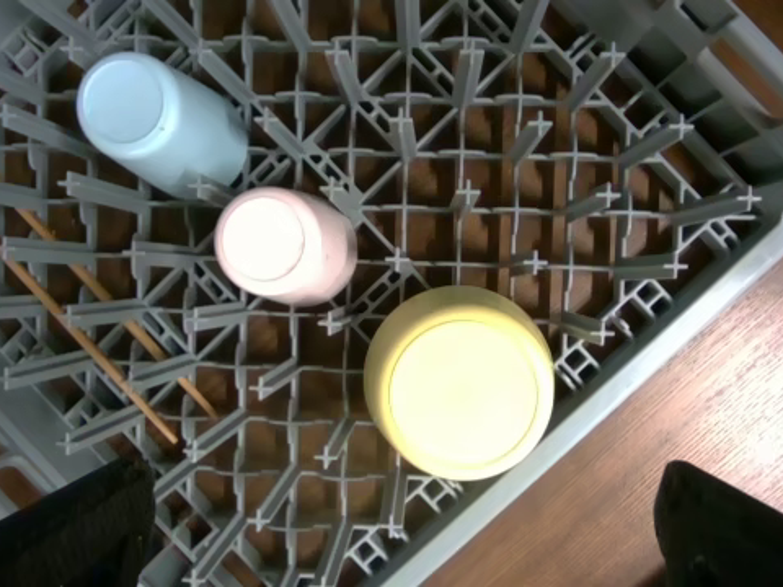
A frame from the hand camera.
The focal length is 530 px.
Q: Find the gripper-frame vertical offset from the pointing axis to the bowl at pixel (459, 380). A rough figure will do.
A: 9 centimeters down
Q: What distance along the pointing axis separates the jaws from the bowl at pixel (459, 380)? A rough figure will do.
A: about 17 centimeters
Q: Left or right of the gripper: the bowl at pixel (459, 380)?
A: right
